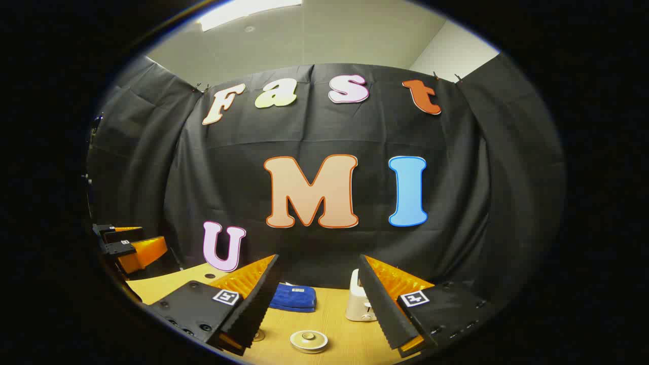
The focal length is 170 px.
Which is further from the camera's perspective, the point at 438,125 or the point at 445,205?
the point at 438,125

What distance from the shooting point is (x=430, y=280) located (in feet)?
1.556

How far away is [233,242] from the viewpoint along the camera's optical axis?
23.47 inches

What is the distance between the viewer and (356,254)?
58.2 cm

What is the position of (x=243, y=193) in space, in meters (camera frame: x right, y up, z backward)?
(-0.349, -0.033, -0.633)

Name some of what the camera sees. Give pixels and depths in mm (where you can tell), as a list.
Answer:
- white toaster (359, 303): 317 mm
- teacup (309, 340)
- folded blue cloth (294, 297): 442 mm

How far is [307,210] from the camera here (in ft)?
2.009

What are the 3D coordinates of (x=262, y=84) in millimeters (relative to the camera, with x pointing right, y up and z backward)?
(-351, 647, -685)

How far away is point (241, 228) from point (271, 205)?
0.195m

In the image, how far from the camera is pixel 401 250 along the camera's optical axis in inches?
21.16

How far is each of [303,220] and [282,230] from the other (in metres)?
0.108

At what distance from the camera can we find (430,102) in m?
0.600

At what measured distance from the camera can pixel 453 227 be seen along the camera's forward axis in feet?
1.591

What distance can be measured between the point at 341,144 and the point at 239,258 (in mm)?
710

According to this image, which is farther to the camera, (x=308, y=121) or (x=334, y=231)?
(x=308, y=121)

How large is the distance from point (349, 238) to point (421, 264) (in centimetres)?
33.3

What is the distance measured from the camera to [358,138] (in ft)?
2.049

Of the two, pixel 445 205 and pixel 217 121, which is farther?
pixel 217 121
